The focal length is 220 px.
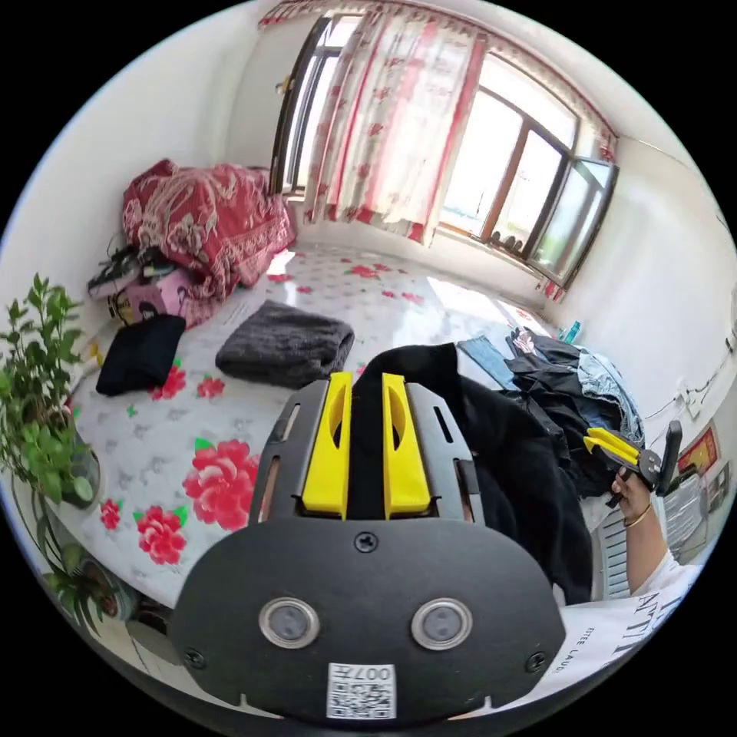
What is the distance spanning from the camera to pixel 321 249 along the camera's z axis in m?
1.678

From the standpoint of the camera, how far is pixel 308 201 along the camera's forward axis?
131.4cm

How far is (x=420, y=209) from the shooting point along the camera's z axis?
58.01 inches

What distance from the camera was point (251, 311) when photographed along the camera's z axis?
2.851 ft

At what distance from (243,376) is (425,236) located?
5.785 ft

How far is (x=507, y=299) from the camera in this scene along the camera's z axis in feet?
6.620

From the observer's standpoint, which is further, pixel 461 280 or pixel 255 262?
pixel 461 280

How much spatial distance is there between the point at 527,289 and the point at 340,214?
2.164 m

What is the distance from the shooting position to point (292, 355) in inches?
22.62

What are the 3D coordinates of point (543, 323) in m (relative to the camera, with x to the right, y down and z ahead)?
(1.895, -0.553, 1.889)

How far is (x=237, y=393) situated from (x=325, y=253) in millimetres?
1488

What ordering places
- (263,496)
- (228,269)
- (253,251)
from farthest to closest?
1. (253,251)
2. (228,269)
3. (263,496)

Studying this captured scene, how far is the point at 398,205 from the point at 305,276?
3.371 ft

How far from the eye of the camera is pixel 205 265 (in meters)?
0.672

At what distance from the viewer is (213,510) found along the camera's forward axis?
0.346m

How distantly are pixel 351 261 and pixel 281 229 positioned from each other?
0.622 m

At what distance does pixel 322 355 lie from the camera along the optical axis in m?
0.598

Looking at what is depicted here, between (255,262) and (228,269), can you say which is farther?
(255,262)

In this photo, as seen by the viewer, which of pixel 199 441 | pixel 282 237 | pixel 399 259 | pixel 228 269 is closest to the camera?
pixel 199 441

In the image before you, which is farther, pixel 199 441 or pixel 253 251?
pixel 253 251

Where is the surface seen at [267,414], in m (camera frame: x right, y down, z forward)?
(-0.287, 0.112, 0.556)

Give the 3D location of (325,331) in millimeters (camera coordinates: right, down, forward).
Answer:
(-138, -129, 638)

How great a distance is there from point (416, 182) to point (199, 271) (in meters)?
1.665
